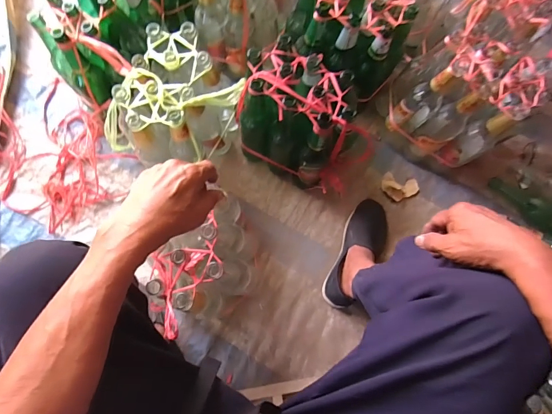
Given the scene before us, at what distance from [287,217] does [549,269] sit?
557 millimetres

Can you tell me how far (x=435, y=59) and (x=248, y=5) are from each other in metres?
0.42

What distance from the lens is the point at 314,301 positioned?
79.3 cm

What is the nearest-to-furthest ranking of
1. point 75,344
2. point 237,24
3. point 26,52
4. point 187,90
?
point 75,344, point 187,90, point 237,24, point 26,52

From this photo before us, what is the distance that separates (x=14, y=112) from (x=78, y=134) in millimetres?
174

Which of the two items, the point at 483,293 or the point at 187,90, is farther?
the point at 187,90

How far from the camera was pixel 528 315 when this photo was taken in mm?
332

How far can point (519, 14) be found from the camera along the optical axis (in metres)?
0.70

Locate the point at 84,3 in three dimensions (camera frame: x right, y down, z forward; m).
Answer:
(-0.421, -0.447, 0.762)

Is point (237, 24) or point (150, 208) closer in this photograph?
point (150, 208)

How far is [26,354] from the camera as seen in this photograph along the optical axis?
28.3 cm

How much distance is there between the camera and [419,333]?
39.0cm

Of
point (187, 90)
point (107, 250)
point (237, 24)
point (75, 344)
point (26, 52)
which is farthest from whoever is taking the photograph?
point (26, 52)

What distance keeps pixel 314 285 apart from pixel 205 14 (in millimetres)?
649

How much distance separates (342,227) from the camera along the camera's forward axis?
83.3 cm

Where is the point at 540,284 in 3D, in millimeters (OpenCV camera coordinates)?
(244, 72, 329)

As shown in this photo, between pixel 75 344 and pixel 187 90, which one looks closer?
pixel 75 344

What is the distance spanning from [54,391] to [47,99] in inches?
34.00

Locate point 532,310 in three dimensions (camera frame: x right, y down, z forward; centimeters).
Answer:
(23.9, 9.7, 33.2)

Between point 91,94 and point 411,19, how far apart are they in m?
0.68

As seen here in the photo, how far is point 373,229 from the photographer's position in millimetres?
801

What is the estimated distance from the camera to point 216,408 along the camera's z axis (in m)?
0.44

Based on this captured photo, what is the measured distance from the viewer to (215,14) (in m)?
0.77
